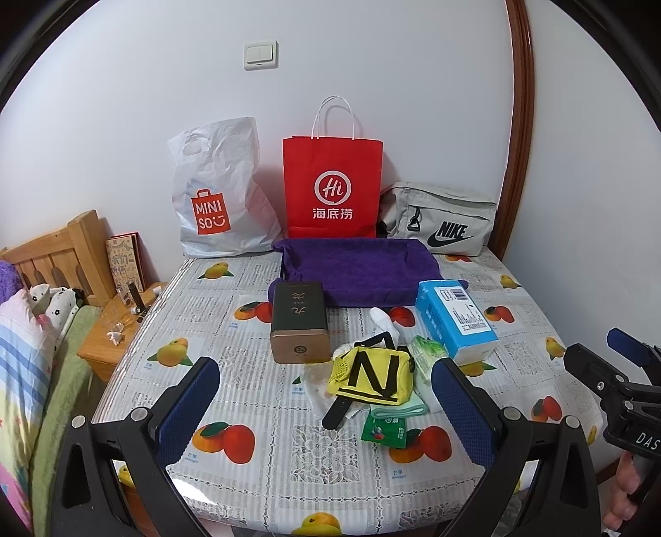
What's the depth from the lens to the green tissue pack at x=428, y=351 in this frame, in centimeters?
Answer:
Around 31 centimetres.
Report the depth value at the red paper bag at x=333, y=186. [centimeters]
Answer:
Depth: 56 centimetres.
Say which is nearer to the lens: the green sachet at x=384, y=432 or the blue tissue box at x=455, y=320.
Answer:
Should be the green sachet.
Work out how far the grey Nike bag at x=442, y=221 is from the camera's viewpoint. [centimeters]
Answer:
About 59 centimetres.
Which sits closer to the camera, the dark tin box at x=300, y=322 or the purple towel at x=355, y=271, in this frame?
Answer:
The dark tin box is closest.
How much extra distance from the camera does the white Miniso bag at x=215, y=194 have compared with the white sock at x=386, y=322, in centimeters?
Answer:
Depth difference is 12 centimetres.
